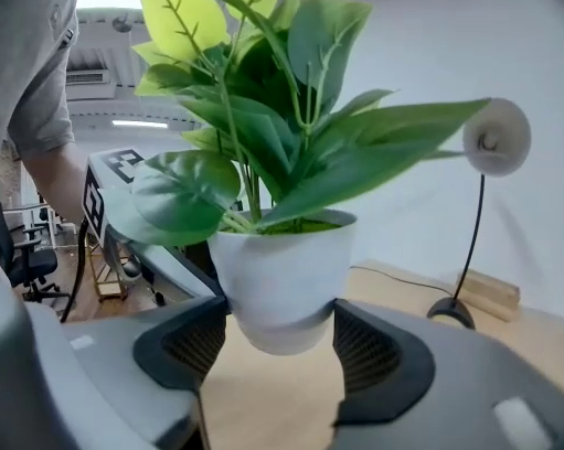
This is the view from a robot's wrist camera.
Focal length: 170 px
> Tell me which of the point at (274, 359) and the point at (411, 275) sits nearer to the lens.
The point at (274, 359).
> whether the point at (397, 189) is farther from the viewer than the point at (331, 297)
Yes.
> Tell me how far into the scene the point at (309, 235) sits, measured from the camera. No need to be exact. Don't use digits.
Sixty-three millimetres.
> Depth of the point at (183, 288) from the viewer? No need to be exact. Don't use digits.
One hundred three millimetres.
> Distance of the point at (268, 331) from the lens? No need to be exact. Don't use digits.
Eighty millimetres.
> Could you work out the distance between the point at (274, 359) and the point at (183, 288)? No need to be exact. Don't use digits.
Two hundred thirty millimetres.
